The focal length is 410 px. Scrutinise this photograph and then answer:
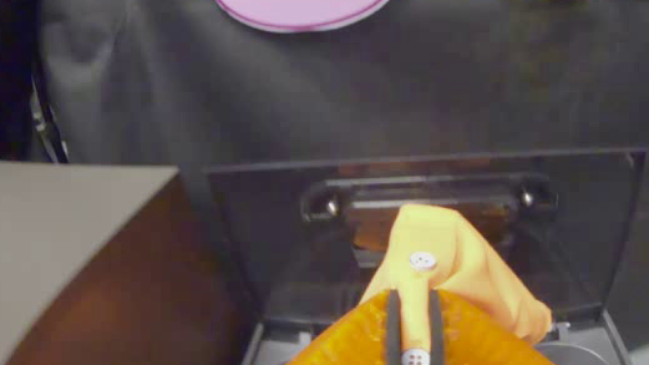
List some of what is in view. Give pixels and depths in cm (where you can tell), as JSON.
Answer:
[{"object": "washing machine lid", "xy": [584, 212], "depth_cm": 27.9}, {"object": "orange garment", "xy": [460, 260]}]

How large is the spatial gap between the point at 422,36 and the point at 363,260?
285 millimetres

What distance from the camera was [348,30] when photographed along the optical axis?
0.436 meters

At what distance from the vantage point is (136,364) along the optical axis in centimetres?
23.2

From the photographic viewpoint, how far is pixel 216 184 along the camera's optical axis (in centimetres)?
32.7

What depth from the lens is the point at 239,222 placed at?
0.344 meters

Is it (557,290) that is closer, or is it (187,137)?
(557,290)

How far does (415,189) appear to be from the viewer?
0.293 meters

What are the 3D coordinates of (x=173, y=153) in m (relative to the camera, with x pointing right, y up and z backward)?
(-0.230, 0.042, -0.590)

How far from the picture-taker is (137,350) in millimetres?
238

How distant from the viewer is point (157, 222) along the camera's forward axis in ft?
0.946

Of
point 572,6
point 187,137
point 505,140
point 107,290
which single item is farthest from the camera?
point 187,137

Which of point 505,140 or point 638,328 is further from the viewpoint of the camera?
point 638,328

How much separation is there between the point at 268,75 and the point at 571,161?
0.371 m

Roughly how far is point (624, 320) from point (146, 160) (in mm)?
972

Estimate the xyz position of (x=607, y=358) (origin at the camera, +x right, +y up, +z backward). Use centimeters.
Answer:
(24.9, -20.8, -28.7)

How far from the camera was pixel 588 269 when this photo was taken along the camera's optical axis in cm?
31.4

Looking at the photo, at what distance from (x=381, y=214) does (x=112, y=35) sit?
0.483m
